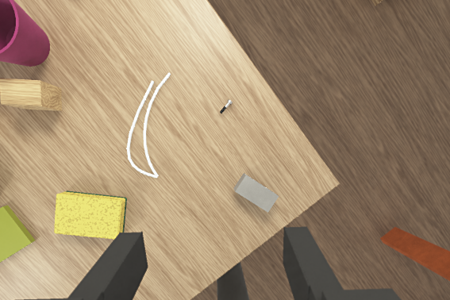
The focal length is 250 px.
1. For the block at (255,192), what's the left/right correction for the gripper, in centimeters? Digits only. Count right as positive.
4.7
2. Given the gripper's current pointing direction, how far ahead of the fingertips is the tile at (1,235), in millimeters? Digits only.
234
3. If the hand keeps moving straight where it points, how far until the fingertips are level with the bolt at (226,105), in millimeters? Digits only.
297
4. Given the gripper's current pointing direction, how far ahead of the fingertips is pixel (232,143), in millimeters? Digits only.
294
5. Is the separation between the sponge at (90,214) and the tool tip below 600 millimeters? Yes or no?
yes
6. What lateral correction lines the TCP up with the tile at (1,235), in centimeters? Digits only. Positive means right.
-34.0
